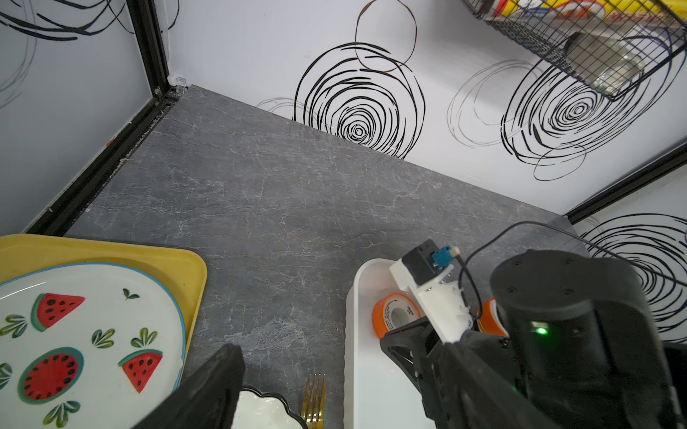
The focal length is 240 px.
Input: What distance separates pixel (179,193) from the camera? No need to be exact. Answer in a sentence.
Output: It's roughly 0.37 meters from the lens.
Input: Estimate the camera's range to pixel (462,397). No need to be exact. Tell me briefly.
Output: 0.08 meters from the camera.
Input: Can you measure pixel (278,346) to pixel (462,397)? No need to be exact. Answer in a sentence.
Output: I get 0.27 meters.
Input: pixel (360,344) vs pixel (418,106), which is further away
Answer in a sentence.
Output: Pixel (418,106) is further.
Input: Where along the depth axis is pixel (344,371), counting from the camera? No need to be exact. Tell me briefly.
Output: Roughly 0.31 meters.
